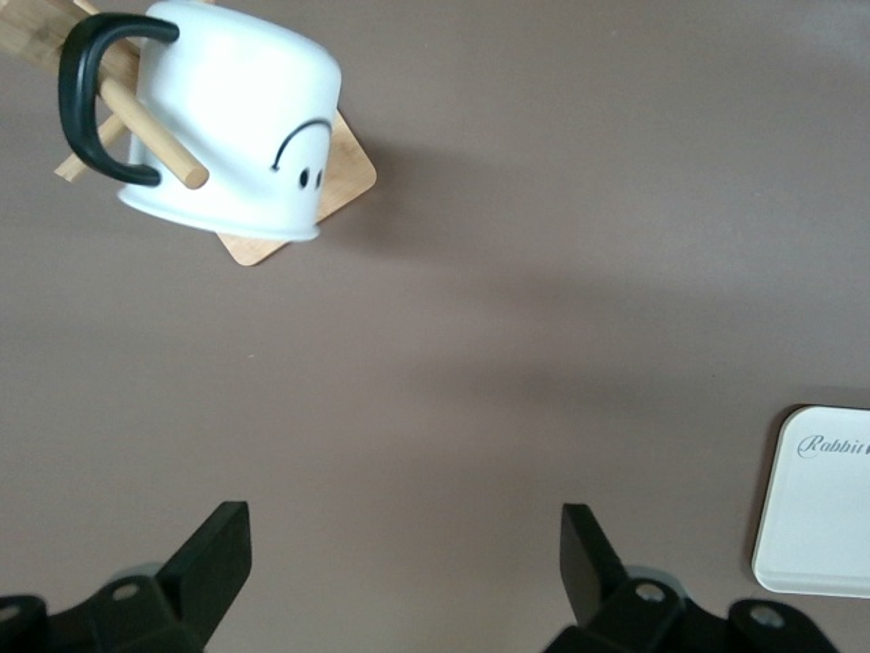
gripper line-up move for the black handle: 11.4 cm left, then 16.5 cm up
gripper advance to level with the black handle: 3.8 cm
